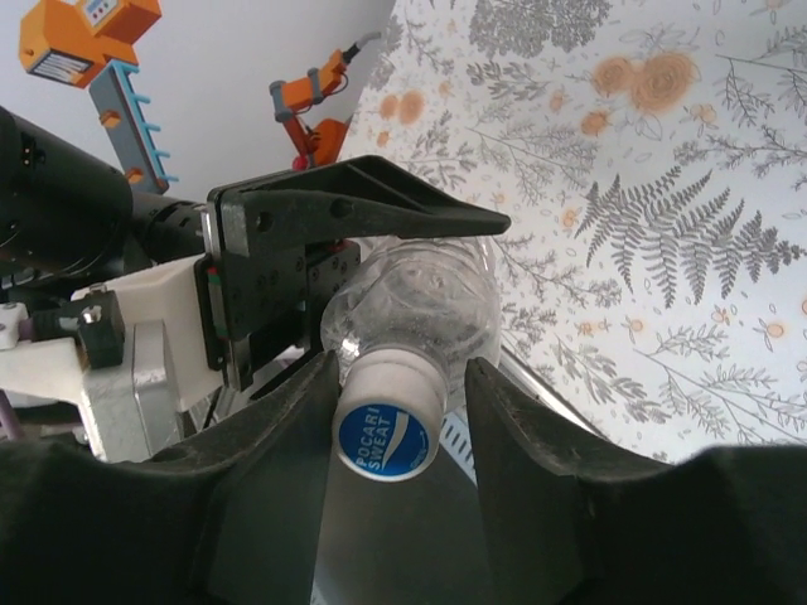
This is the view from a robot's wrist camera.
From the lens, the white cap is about 0.130m away.
